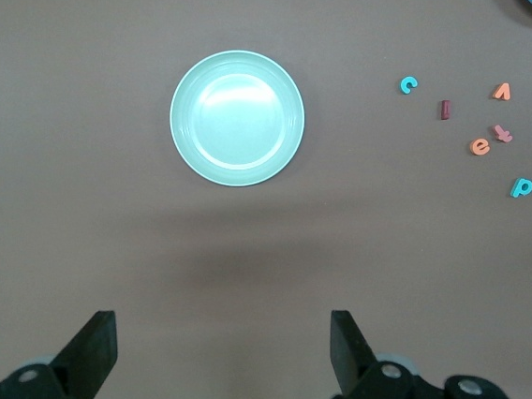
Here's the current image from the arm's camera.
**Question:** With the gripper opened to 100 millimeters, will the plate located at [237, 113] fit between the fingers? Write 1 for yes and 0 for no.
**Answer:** 0

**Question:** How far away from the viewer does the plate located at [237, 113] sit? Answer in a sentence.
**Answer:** Looking through the camera, the plate located at [237, 113] is about 55.0 centimeters away.

